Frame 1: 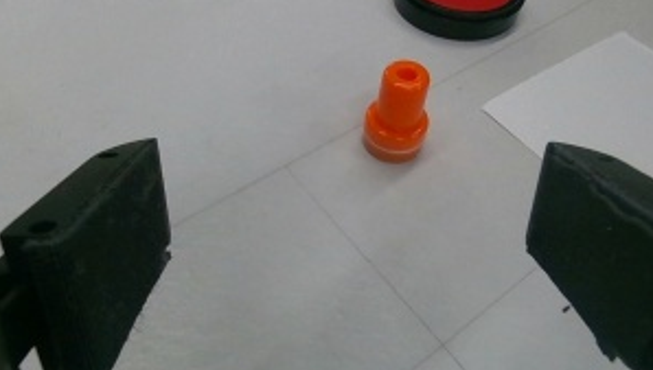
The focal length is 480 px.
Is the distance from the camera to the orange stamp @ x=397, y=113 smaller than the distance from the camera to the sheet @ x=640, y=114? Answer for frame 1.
Yes
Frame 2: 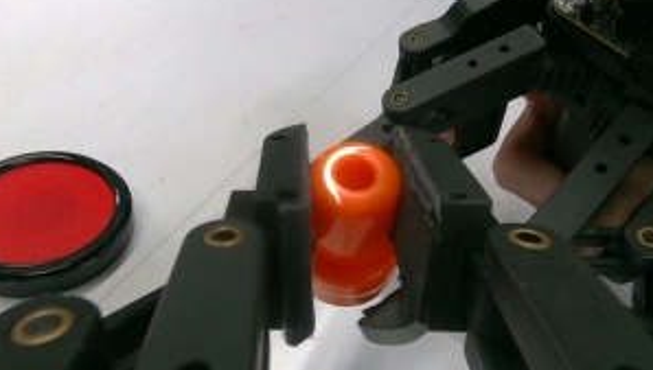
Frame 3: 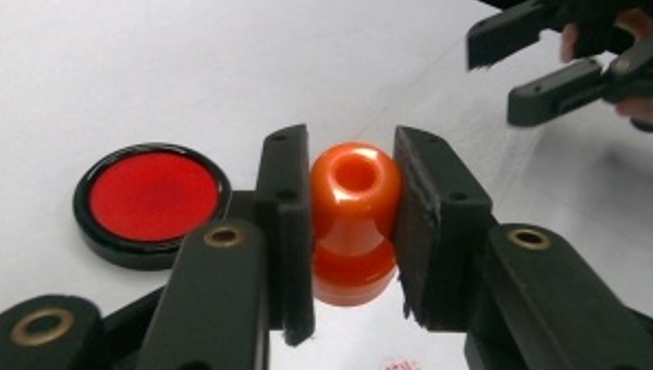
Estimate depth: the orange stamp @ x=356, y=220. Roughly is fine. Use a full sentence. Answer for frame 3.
The camera sees the orange stamp @ x=356, y=220 at a depth of 0.10 metres.
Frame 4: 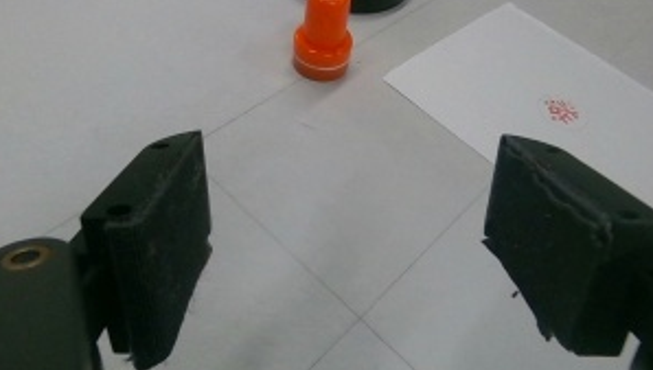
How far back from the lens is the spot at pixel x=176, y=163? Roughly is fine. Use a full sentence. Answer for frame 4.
The z-distance from the camera to the spot at pixel x=176, y=163 is 0.09 metres.
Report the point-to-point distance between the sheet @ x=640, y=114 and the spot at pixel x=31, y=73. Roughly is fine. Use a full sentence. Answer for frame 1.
Measured in 3D, the distance from the sheet @ x=640, y=114 to the spot at pixel x=31, y=73 is 0.28 metres.
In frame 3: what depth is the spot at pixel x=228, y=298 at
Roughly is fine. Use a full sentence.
From the lens, the spot at pixel x=228, y=298 is about 0.06 metres away.
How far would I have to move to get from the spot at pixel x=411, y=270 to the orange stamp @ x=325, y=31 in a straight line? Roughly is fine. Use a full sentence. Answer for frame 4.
The straight-line distance between the spot at pixel x=411, y=270 and the orange stamp @ x=325, y=31 is 0.10 metres.
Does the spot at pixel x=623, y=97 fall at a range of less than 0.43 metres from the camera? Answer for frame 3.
Yes
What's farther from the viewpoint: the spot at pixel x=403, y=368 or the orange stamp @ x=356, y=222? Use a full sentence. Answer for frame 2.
Comparing the spot at pixel x=403, y=368 with the orange stamp @ x=356, y=222, the object at greater depth is the spot at pixel x=403, y=368.
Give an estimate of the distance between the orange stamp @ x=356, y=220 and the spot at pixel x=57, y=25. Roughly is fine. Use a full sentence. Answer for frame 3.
The orange stamp @ x=356, y=220 and the spot at pixel x=57, y=25 sit about 0.31 metres from each other.
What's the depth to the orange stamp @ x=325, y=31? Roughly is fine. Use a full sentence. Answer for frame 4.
The orange stamp @ x=325, y=31 appears at a camera distance of 0.20 metres.
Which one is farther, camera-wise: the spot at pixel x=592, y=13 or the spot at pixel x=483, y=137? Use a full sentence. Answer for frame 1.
For the spot at pixel x=592, y=13 versus the spot at pixel x=483, y=137, the deeper object is the spot at pixel x=592, y=13.
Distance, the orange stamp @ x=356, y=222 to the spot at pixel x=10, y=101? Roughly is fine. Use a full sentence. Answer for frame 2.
The orange stamp @ x=356, y=222 and the spot at pixel x=10, y=101 are 0.23 metres apart.
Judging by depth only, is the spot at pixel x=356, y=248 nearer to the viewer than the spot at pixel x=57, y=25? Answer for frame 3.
Yes
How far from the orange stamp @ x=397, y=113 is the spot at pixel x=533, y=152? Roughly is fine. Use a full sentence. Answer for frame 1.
The actual distance between the spot at pixel x=533, y=152 and the orange stamp @ x=397, y=113 is close to 0.07 metres.
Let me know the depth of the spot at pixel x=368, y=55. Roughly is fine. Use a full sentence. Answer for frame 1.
Looking through the camera, the spot at pixel x=368, y=55 is about 0.24 metres away.
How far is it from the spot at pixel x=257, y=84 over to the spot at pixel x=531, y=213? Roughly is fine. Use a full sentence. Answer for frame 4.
The vector from the spot at pixel x=257, y=84 to the spot at pixel x=531, y=213 has a length of 0.14 metres.
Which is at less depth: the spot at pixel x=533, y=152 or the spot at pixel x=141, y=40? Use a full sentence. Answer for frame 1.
In the comparison between the spot at pixel x=533, y=152 and the spot at pixel x=141, y=40, the closer to the camera is the spot at pixel x=533, y=152.
